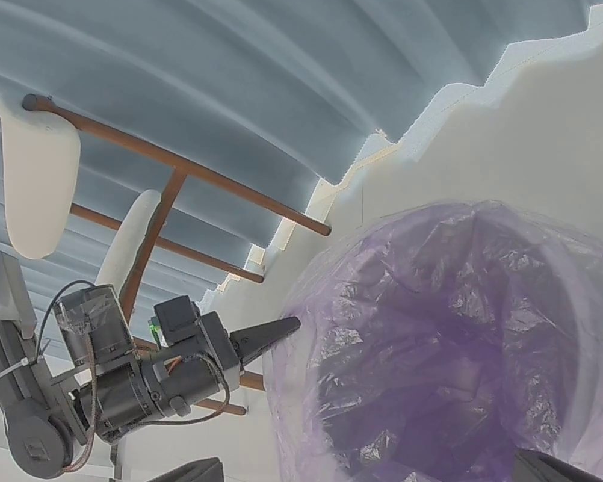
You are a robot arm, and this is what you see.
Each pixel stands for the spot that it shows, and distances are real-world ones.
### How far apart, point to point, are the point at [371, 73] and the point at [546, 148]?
37 cm

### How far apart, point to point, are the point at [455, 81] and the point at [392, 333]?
61 cm

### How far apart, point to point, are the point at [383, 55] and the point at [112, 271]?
62 cm

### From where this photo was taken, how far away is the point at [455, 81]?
60 cm

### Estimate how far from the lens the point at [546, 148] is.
40 cm

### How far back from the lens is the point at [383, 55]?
59 cm

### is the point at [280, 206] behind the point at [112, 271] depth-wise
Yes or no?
yes

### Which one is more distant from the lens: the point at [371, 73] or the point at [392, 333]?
the point at [371, 73]

